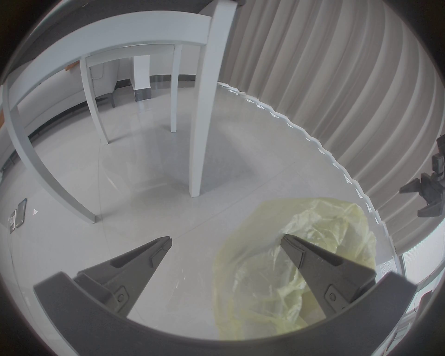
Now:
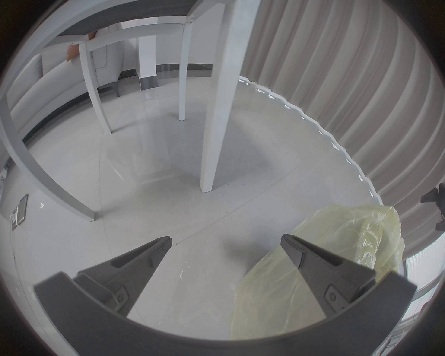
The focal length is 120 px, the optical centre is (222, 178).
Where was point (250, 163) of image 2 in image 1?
[235, 170]
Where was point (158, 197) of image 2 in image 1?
[152, 202]
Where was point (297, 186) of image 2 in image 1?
[280, 190]
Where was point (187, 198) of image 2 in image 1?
[177, 202]
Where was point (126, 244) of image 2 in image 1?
[123, 244]
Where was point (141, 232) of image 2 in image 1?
[137, 233]
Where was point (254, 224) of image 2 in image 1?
[239, 225]
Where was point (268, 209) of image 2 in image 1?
[252, 211]
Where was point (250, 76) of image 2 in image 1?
[240, 86]
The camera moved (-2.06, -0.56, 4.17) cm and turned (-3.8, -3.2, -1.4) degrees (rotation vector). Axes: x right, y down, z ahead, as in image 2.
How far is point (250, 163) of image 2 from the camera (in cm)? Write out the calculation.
Same point in image 1: (235, 170)
Lens distortion: small
Without the rotation = (235, 170) rotated by (3.8, 3.2, 1.4) degrees = (242, 162)
Shift in x = 242 - 250 = -8 px, too small to triangulate
Depth by eye: about 42.8 cm
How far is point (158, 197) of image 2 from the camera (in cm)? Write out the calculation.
Same point in image 1: (152, 202)
Lens distortion: too large to triangulate
Depth by eye: about 29.3 cm
